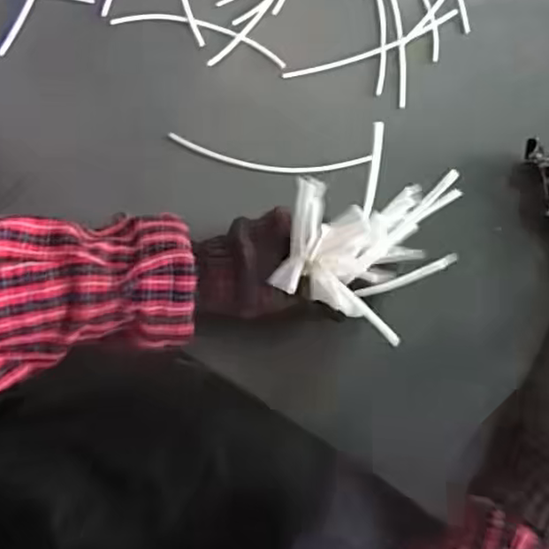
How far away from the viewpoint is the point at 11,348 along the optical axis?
0.436m

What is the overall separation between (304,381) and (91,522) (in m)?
0.178

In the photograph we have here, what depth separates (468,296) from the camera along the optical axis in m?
0.532

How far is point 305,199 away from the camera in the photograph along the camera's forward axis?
1.088 ft

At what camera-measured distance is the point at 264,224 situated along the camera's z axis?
446mm

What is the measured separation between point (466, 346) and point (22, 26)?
50.6cm

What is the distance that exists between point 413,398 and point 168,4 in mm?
432

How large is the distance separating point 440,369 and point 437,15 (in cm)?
33.6

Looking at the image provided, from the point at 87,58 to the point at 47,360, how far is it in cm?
29.4

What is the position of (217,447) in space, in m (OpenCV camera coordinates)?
(-0.042, 0.121, 0.484)

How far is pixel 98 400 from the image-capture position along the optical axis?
502 millimetres

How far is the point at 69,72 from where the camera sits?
22.52 inches

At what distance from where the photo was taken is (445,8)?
58.3 cm

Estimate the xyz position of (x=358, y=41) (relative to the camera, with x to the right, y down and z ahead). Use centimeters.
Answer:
(8.1, -22.6, 57.1)

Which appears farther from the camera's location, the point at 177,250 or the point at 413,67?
the point at 413,67

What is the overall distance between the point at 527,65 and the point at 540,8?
0.071 m

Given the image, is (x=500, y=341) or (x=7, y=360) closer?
(x=7, y=360)

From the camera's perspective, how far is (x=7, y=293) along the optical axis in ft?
1.341

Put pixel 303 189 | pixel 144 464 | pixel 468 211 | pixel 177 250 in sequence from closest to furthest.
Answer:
pixel 303 189
pixel 177 250
pixel 144 464
pixel 468 211

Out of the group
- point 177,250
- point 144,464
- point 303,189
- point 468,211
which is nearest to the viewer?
point 303,189

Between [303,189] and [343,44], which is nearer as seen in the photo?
[303,189]

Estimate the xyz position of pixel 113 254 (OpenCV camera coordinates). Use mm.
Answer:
(-112, -17, 436)

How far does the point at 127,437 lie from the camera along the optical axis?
0.487 meters
